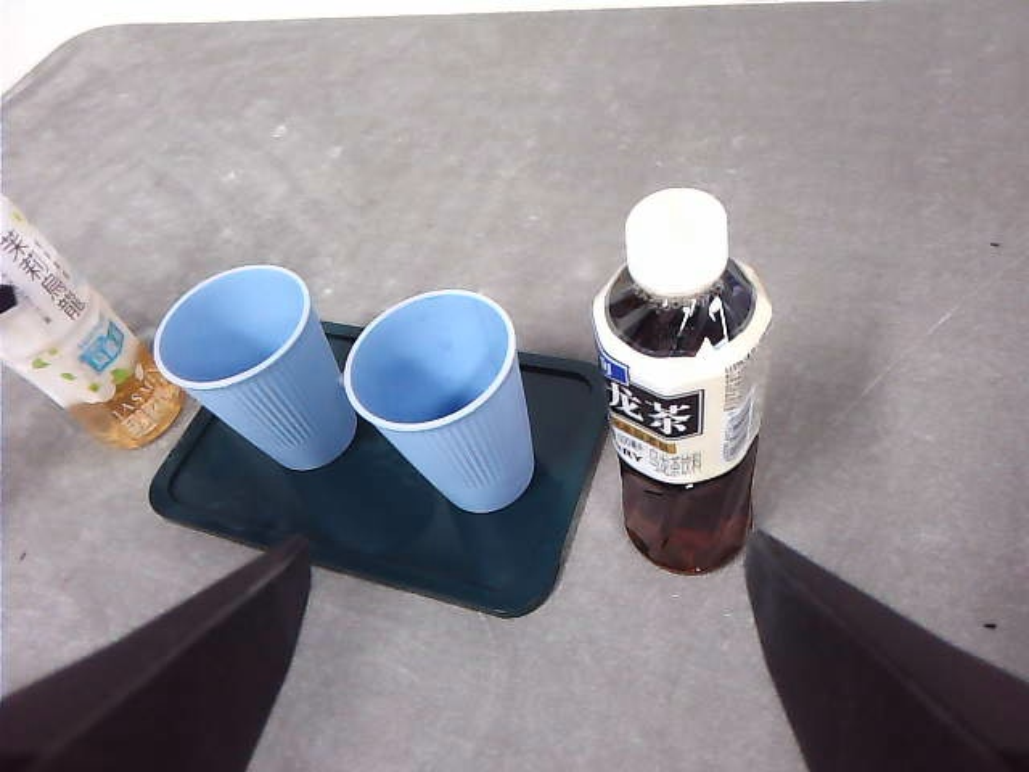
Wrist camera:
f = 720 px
Query: If the camera can't move and both are equally far away, which of the cup at pixel (241, 341) or the white cap at pixel (677, 229) would need a more wide-angle setting to fill the picture?
Result: The cup
Query: Suppose a gap were cut just big enough for the cup at pixel (241, 341) to drop through. Could the white cap at pixel (677, 229) be dropped through it?
Result: Yes
Query: In standard pixel coordinates, does the dark tea bottle at pixel (684, 314) have a smaller x-coordinate than the cup at pixel (241, 341)?
Result: No
Query: With x increasing toward the image's left edge, which of the white cap at pixel (677, 229) or the cup at pixel (241, 341) has the smaller x?
Result: The white cap
Query: Is it true that the dark tea bottle at pixel (684, 314) is anywhere but the right half of the image?
Result: No
